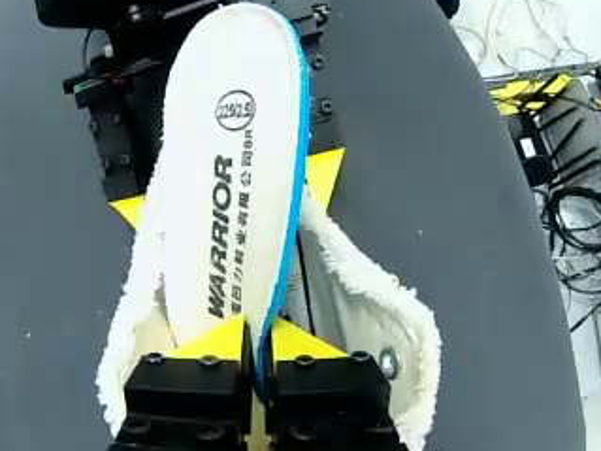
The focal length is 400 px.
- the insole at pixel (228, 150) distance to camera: 11.2 centimetres
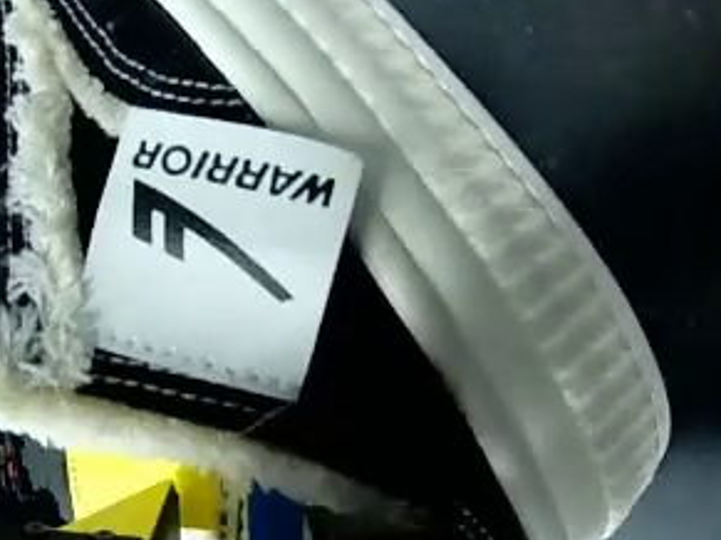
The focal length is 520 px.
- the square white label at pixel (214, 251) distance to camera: 6.7 centimetres
